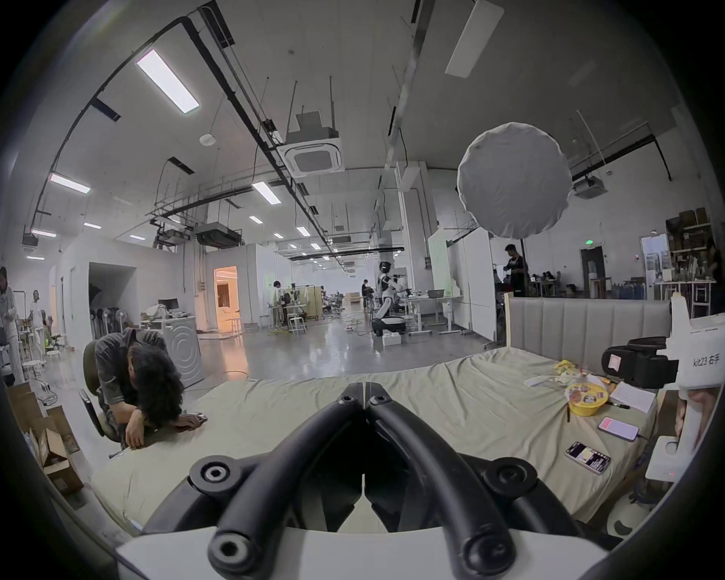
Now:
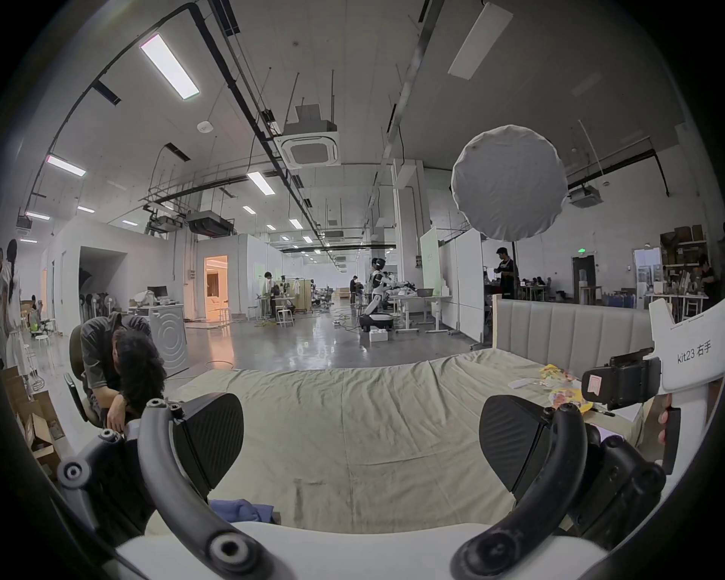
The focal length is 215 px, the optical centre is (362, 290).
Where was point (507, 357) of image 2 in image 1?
[522, 355]
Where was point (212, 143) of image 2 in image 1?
[215, 155]
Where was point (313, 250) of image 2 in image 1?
[321, 256]
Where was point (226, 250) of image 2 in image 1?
[235, 261]
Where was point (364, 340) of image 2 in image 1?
[377, 344]
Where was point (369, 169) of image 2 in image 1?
[373, 173]
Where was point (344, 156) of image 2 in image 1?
[347, 161]
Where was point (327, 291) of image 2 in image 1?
[337, 296]
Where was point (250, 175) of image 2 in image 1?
[255, 185]
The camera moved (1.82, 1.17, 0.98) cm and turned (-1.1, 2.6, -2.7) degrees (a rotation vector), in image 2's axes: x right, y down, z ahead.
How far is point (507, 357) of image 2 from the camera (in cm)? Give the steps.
Same point in image 1: (522, 355)
Lens distortion: too large to triangulate
Depth ~ 108.7 cm
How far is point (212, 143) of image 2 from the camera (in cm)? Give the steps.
Same point in image 1: (215, 155)
Lens distortion: too large to triangulate
Depth ~ 400.0 cm
